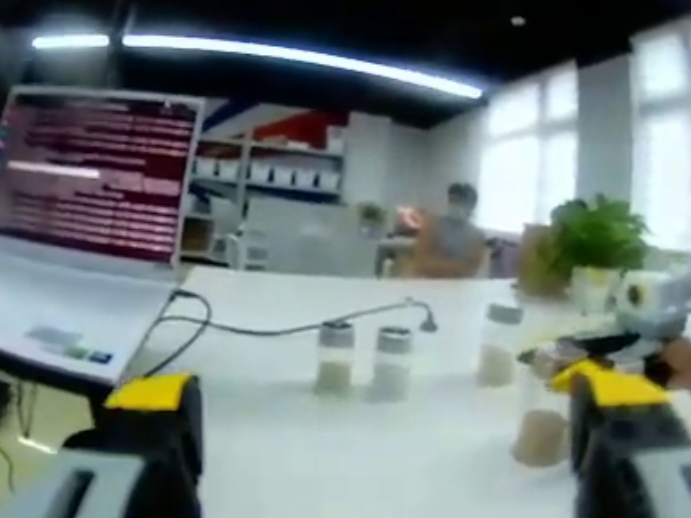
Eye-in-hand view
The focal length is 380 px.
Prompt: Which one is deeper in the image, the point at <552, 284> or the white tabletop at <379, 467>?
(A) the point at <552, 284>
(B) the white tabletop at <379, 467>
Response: A

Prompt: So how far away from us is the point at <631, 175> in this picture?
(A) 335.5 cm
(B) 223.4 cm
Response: B

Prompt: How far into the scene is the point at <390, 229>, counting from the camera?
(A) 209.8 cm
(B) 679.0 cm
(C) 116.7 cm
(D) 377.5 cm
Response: D

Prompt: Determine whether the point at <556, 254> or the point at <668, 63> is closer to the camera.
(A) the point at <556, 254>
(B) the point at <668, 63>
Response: A

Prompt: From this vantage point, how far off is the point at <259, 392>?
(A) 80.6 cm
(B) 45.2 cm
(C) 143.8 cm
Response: B

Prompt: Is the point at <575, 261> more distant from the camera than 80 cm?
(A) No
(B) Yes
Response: B

